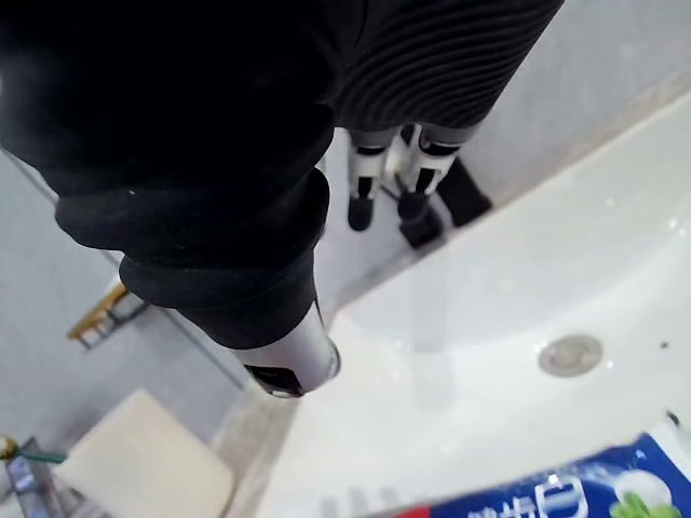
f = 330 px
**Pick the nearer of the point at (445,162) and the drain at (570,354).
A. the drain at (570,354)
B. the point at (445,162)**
B

